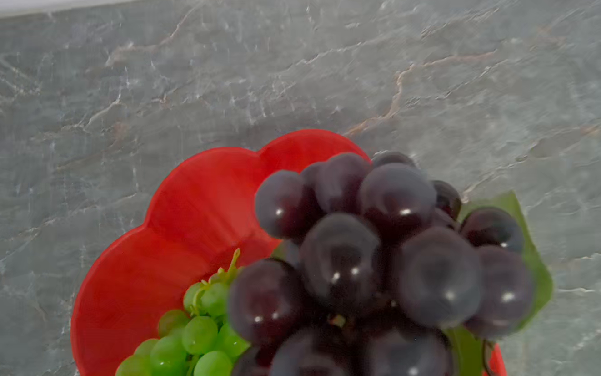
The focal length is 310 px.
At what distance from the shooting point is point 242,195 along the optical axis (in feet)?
0.79

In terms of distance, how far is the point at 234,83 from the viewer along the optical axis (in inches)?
12.26

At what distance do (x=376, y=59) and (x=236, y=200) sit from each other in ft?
0.60

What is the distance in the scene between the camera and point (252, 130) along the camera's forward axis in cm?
29.0

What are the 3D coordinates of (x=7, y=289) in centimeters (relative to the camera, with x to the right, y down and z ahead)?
(-23.9, 7.9, 28.5)

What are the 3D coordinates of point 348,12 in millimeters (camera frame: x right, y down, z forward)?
(52, -170, 315)

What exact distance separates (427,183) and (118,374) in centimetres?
18.7

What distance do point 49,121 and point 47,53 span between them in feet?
0.28

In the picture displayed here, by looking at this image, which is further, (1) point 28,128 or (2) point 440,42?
(1) point 28,128

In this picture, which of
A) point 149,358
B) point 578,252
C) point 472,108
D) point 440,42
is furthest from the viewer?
point 440,42

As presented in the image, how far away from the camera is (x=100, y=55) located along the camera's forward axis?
355 millimetres

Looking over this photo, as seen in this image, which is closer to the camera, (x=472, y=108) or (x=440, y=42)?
(x=472, y=108)

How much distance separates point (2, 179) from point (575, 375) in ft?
1.63

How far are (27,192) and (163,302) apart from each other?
18.6 centimetres

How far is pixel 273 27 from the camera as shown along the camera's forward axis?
1.069 feet

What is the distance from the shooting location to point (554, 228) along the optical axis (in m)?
0.21

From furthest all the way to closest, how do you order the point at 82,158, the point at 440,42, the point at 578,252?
the point at 82,158 → the point at 440,42 → the point at 578,252

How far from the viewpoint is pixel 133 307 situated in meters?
0.22

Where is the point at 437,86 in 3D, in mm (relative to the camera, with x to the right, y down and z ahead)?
(127, -87, 269)

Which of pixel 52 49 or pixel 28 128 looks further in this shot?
pixel 52 49

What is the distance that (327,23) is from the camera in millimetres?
315

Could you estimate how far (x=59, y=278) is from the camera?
27.9cm

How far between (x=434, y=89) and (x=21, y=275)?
1.266ft
